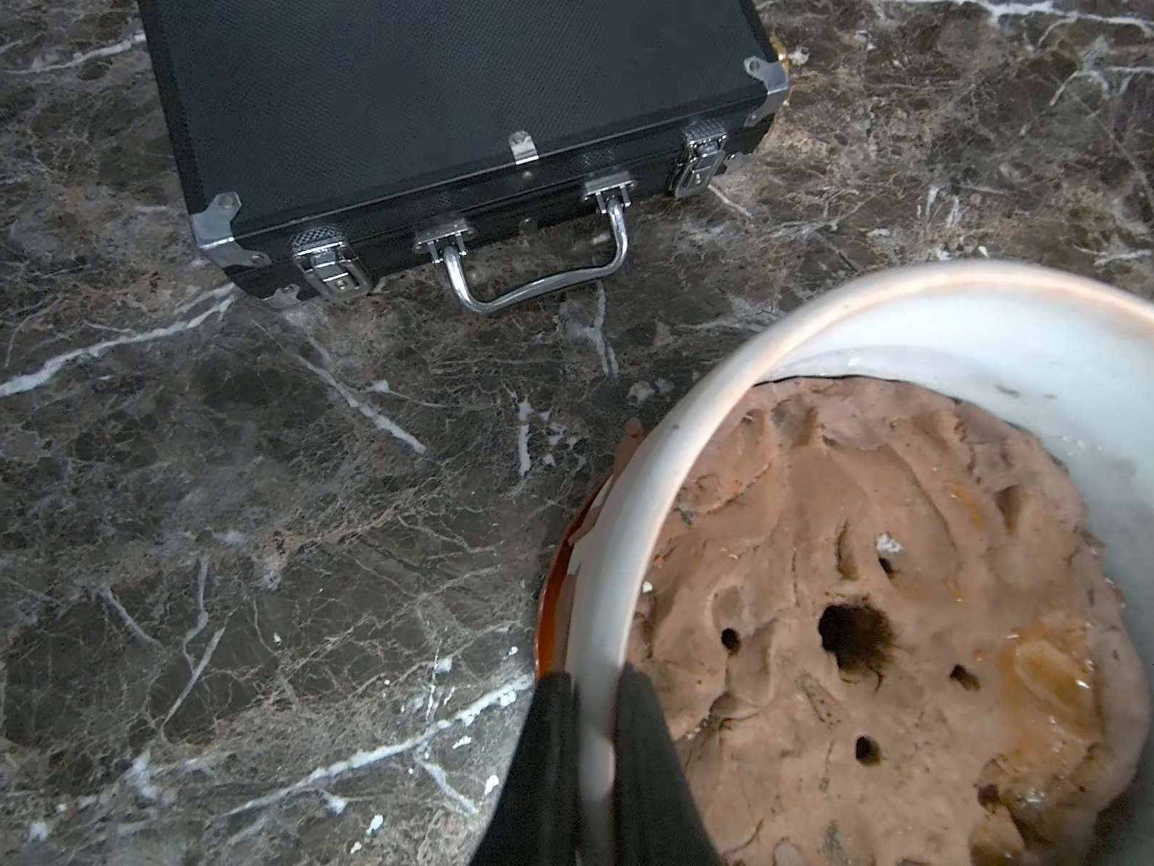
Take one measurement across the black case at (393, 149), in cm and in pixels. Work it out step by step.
Actual span ≈ 29.2 cm
Opposite edges: (174, 149), (754, 149)
Apparent span = 754 - 174 = 580 px
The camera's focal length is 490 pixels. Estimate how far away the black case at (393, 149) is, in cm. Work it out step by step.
Distance = focal length * actual span / apparent span = 490 * 29.2 / 580 = 24.7 cm
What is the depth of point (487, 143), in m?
0.230
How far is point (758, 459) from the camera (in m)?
0.140
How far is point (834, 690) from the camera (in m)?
0.132
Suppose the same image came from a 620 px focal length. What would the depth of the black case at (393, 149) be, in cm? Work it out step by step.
Distance = focal length * actual span / apparent span = 620 * 29.2 / 580 = 31.2 cm
